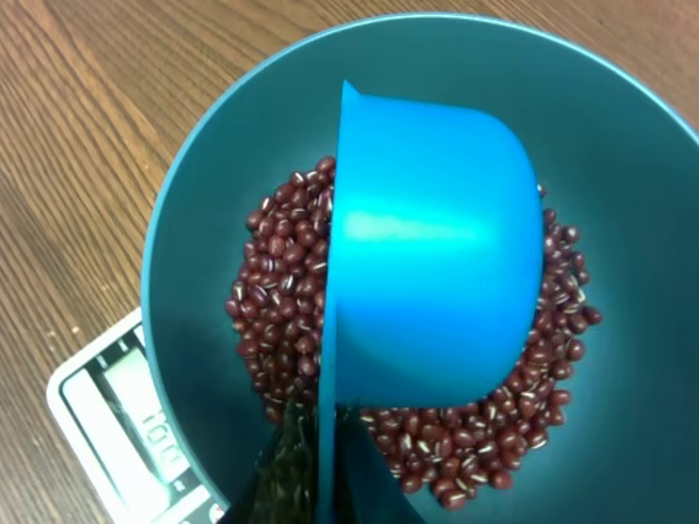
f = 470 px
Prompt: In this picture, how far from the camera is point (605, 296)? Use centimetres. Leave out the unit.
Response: 17.8

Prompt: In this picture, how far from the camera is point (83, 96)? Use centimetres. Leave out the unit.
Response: 25.1

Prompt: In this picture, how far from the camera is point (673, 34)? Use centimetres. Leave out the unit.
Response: 29.9

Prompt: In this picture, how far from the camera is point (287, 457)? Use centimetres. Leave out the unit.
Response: 6.9

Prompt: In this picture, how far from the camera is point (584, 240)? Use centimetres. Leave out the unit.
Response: 18.4

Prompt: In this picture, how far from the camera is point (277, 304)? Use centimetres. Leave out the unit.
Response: 16.6

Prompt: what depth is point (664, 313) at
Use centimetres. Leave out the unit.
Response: 15.7

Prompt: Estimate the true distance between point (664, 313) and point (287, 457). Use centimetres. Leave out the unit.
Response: 14.2

